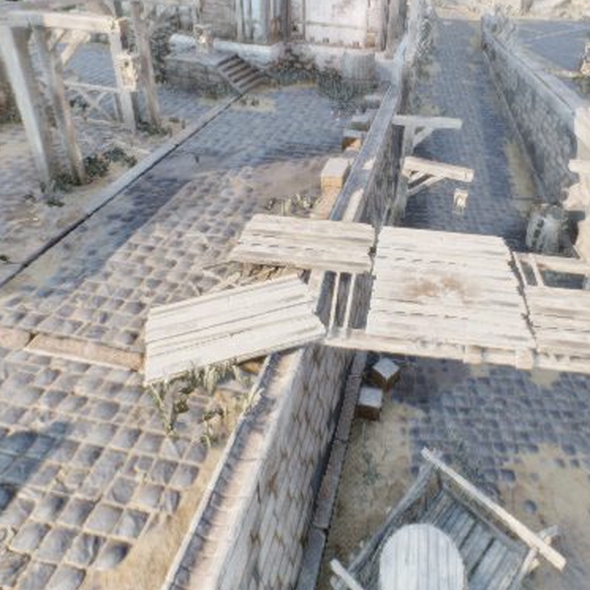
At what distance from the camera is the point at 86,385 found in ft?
20.2

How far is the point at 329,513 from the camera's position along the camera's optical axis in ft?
26.1

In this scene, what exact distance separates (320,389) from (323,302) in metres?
1.61

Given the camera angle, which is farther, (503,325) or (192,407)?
(503,325)

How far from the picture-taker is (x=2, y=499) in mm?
5202

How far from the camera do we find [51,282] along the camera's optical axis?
24.8 feet

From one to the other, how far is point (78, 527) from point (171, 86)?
1250cm

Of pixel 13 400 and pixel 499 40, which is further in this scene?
pixel 499 40

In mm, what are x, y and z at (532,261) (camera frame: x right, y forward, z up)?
(3655, 7339, 516)

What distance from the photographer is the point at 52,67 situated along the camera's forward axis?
8.30 meters

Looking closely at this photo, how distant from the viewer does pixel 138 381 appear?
6.15m

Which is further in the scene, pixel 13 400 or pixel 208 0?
pixel 208 0

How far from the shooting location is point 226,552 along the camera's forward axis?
4628 millimetres

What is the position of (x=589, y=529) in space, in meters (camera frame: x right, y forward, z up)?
(4.60, 7.89, -3.58)

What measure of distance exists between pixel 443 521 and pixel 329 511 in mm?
1689

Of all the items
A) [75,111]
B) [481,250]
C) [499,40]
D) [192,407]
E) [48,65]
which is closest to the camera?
[192,407]

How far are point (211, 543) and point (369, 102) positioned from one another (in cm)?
1099

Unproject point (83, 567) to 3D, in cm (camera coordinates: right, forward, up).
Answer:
(-163, 472, -211)

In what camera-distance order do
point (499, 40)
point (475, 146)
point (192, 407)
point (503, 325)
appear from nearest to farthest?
point (192, 407)
point (503, 325)
point (475, 146)
point (499, 40)

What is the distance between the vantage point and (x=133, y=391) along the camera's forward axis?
6.05 m

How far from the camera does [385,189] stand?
44.0ft

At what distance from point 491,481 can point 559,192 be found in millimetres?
9604

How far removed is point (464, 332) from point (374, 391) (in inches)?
146
